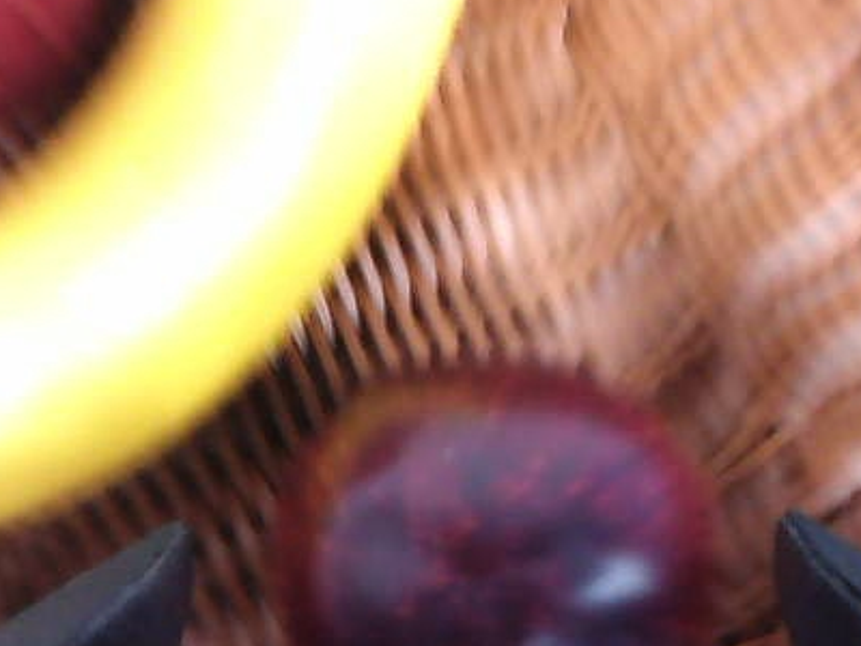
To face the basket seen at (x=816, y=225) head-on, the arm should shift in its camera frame up.
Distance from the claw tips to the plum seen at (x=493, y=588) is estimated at 0.5 cm.
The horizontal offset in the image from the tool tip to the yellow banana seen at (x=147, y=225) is 4.8 cm to the left.
